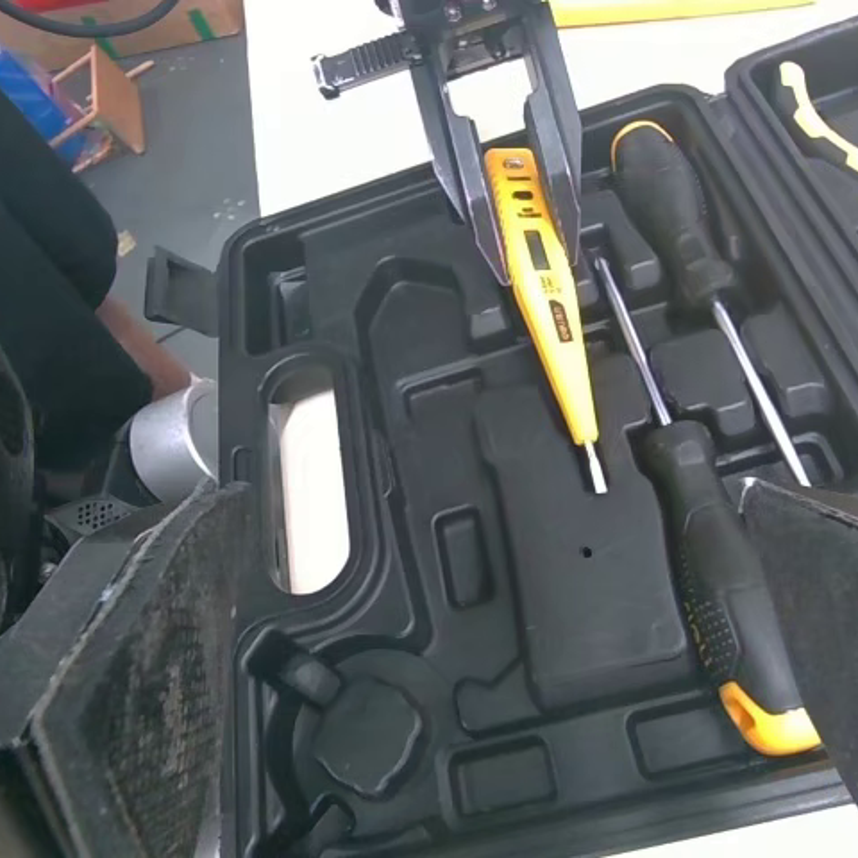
[INFO] the yellow tester at (542, 276) physical width (mm): 16
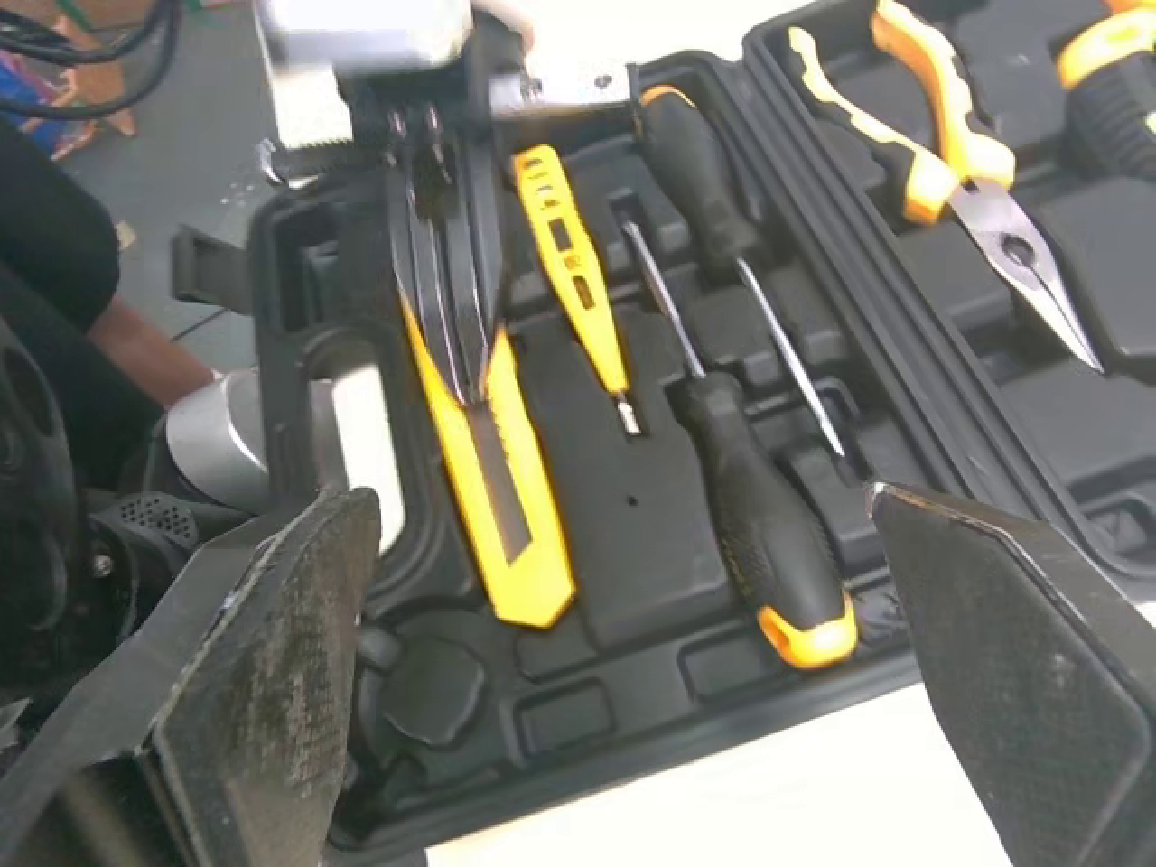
[INFO] the yellow utility knife at (568, 253) physical width (mm): 16
